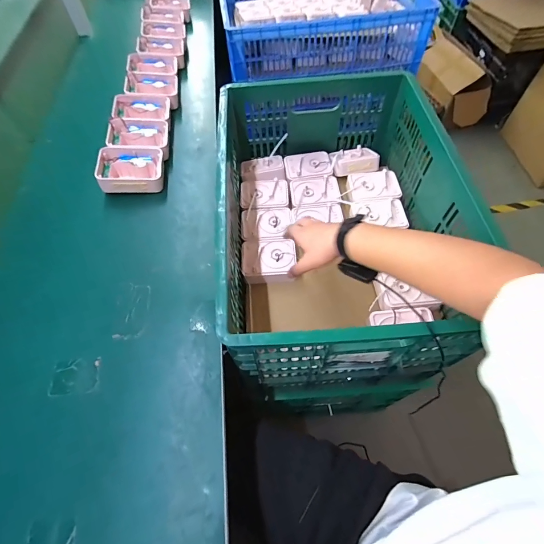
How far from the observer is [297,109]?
0.840m

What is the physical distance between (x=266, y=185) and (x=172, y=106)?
0.315 metres

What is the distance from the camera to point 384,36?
1003 mm

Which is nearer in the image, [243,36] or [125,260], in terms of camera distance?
[125,260]

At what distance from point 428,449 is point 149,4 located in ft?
5.307

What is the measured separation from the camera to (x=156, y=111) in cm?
79.5

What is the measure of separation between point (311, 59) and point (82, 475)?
1.204m

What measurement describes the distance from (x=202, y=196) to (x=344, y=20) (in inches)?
28.70

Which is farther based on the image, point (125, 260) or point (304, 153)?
point (304, 153)

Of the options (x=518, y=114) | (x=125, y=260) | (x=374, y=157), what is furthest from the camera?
(x=518, y=114)

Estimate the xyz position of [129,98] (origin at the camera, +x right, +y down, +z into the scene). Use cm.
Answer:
(-35.3, -42.7, 79.4)

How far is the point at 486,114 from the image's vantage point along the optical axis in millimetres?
1703

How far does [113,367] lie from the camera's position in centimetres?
54.1

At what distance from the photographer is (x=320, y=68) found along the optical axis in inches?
41.80

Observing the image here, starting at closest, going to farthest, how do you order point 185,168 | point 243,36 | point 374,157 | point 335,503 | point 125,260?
point 335,503, point 125,260, point 185,168, point 374,157, point 243,36

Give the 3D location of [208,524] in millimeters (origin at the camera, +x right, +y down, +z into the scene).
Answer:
(-78, 315, 401)

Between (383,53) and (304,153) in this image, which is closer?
(304,153)

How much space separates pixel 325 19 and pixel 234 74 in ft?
1.054

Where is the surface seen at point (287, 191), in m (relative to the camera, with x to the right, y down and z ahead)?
(0.041, -0.210, 0.843)

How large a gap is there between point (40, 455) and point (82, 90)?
0.954 metres

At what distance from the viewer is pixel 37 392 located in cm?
54.0

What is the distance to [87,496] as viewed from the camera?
1.484ft

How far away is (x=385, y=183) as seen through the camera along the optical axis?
82.5 cm
